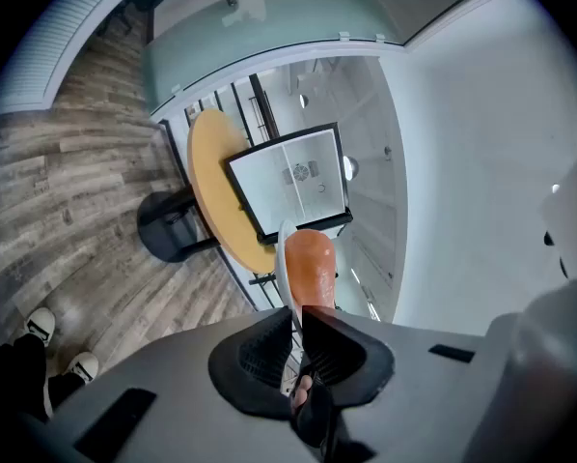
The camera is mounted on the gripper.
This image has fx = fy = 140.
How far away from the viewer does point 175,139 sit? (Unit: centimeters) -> 113.8 centimeters.
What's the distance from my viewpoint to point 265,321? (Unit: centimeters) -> 8.4 centimeters.
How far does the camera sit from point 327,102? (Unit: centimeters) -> 311.3 centimeters.
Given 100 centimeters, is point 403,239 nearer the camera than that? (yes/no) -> No.
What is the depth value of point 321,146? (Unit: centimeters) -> 61.8 centimeters.
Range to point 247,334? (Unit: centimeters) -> 6.7 centimeters.
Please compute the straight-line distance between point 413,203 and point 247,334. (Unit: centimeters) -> 191.0 centimeters.
